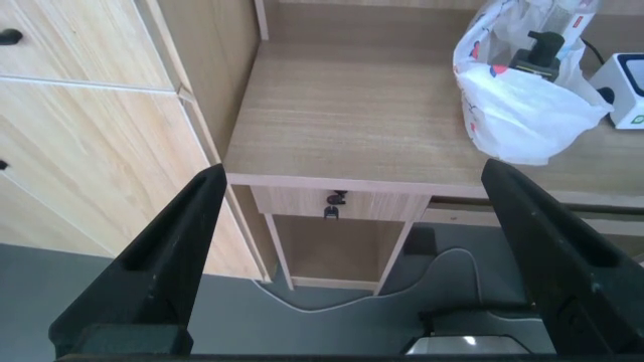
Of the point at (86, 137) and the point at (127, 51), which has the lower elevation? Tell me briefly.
The point at (86, 137) is lower.
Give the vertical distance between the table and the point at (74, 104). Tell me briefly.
It's 2.6 in up.
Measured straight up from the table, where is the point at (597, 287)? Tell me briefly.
It's 12.6 in up.
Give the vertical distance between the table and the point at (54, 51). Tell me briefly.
It's 6.0 in up.
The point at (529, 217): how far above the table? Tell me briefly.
It's 12.0 in up.
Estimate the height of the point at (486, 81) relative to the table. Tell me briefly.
It's 4.1 in up.
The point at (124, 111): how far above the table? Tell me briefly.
Its height is 2.5 in.
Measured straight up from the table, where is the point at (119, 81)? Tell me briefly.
It's 4.6 in up.
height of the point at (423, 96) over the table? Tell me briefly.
It's 0.0 in up.
